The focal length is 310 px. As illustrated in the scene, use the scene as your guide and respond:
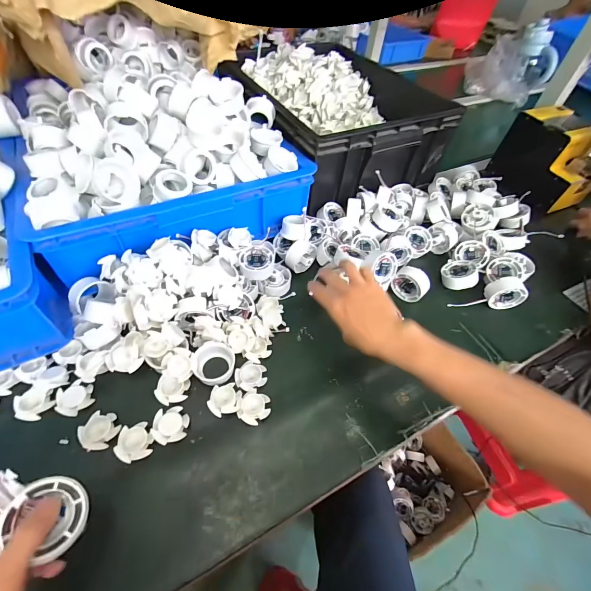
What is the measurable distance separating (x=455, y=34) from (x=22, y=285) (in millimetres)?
1958

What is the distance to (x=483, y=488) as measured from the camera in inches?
31.33

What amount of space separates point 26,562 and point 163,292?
279 mm

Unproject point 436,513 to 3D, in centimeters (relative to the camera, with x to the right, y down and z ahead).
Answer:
(36.0, 56.0, 80.2)

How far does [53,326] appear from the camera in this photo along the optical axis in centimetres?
39.6

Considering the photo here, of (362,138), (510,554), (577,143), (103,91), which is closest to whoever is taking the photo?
(103,91)

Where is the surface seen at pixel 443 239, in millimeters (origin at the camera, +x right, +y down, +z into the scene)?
(264, -100, 566)

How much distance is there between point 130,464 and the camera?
1.135ft

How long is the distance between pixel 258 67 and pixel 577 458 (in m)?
0.852

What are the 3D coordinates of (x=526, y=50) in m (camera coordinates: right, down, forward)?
(0.795, -0.846, 1.097)

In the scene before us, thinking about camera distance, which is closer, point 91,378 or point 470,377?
point 470,377

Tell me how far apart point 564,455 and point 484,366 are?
0.087 meters

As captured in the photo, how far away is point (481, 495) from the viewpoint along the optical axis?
810 mm

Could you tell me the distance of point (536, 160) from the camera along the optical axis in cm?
67.0

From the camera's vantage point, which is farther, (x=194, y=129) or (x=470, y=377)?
(x=194, y=129)

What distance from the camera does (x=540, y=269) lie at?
0.556 meters

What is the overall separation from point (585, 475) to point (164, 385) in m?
0.416

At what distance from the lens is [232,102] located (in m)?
0.515

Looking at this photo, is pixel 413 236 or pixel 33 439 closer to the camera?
pixel 33 439

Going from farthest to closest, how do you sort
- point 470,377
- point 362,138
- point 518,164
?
1. point 518,164
2. point 362,138
3. point 470,377

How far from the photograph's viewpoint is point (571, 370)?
0.661 metres

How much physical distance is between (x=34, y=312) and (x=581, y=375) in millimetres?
944

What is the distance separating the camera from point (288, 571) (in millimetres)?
845
